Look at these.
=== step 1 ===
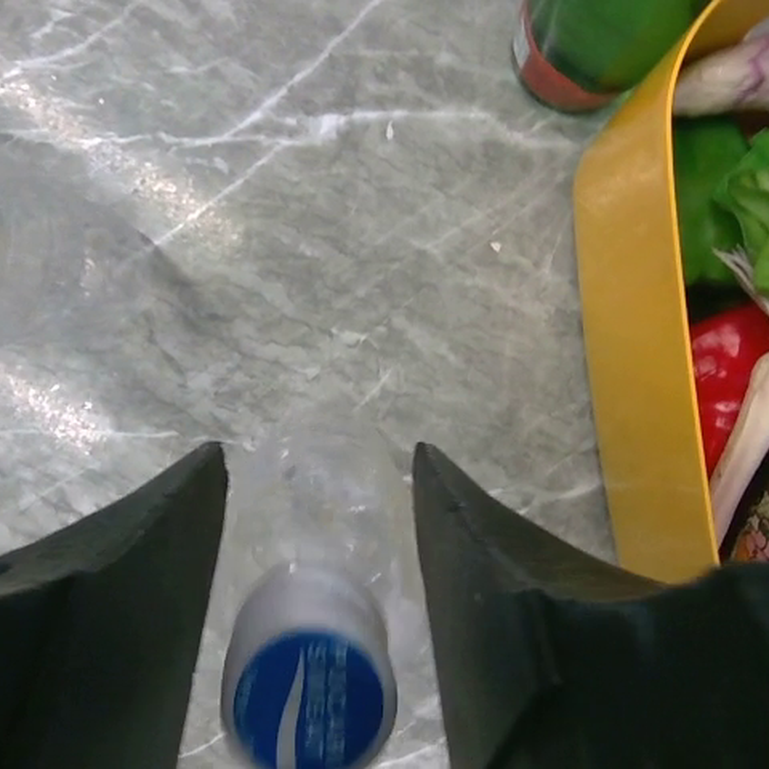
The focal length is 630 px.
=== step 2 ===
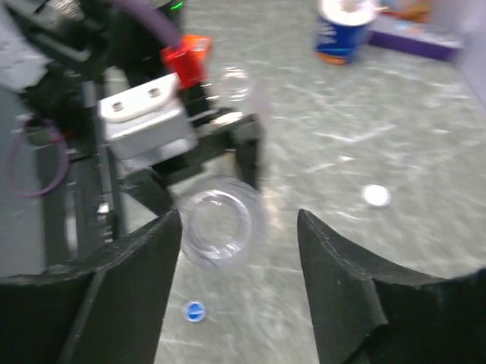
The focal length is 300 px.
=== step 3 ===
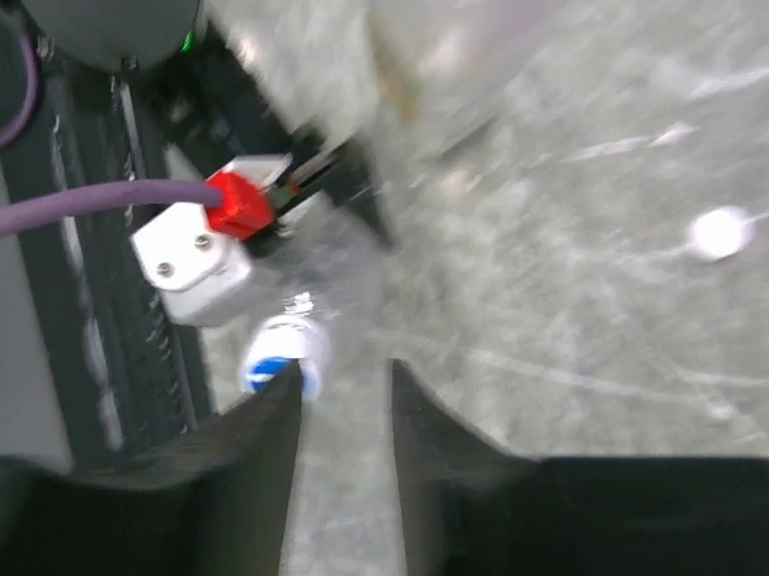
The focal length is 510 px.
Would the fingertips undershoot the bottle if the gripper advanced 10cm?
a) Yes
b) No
b)

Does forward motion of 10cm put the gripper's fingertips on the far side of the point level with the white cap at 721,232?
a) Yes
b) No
b)

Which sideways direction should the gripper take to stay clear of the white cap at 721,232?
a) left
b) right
a)

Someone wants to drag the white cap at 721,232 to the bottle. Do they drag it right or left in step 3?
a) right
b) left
b)

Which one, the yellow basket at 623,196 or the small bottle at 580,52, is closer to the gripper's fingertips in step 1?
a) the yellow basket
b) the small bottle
a)

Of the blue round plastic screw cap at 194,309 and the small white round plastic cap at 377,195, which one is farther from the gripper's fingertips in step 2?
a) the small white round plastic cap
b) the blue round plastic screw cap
a)

